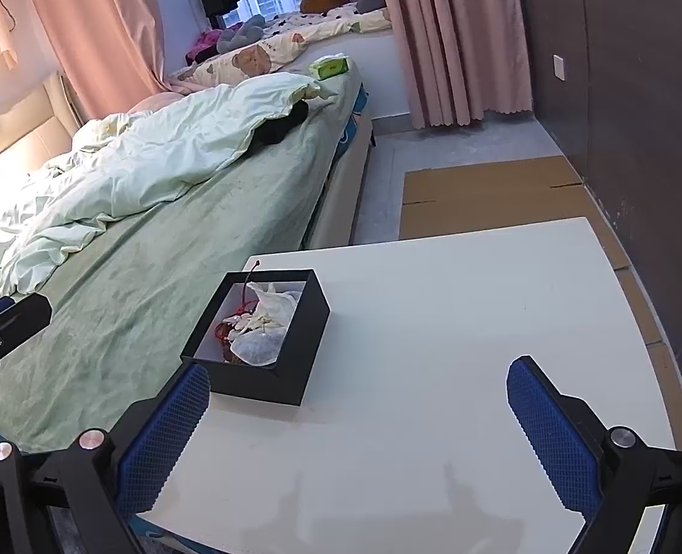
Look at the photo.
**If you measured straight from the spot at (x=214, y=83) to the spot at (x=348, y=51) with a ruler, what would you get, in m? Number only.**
0.77

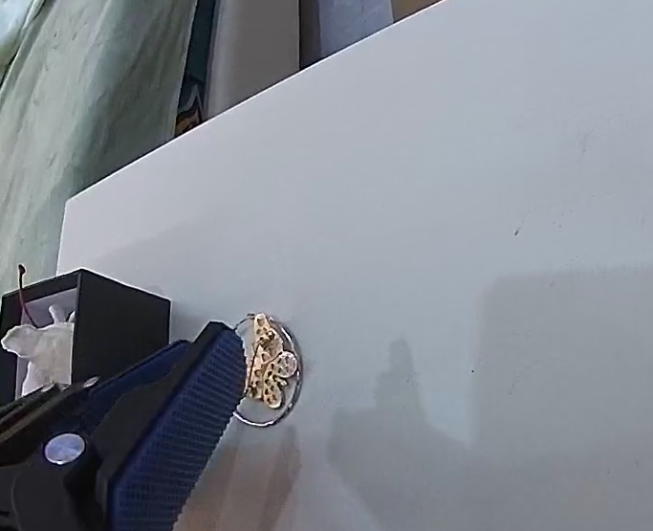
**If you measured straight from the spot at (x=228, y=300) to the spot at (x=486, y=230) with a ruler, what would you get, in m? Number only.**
0.14

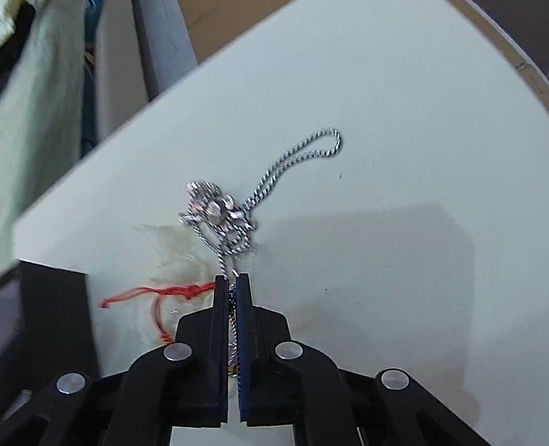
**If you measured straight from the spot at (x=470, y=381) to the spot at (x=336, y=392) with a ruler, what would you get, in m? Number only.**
0.09

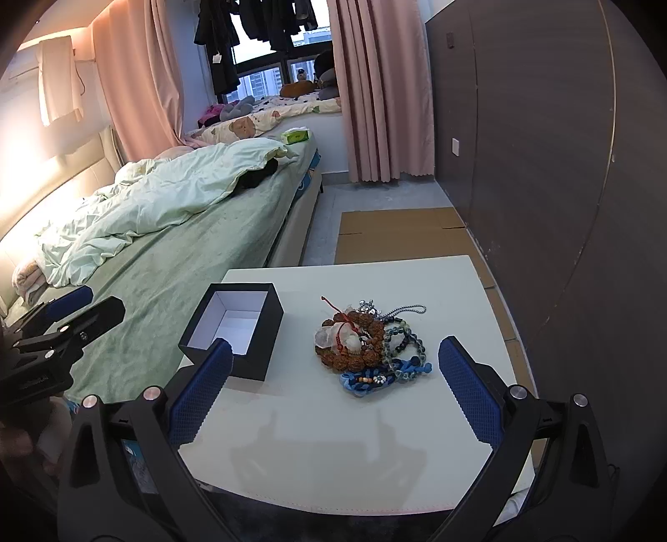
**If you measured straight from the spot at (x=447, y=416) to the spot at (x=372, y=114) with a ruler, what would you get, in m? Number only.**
1.65

